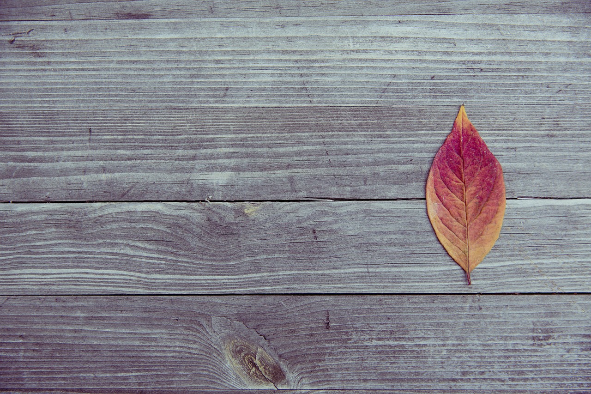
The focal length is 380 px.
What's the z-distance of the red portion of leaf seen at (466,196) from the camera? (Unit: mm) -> ~178 mm
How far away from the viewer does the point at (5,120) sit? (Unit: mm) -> ~194 mm
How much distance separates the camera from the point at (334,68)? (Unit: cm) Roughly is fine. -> ~19 cm
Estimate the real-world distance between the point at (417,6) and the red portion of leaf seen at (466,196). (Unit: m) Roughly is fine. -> ~0.10 m
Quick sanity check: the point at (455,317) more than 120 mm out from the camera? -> yes
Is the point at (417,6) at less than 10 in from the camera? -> yes
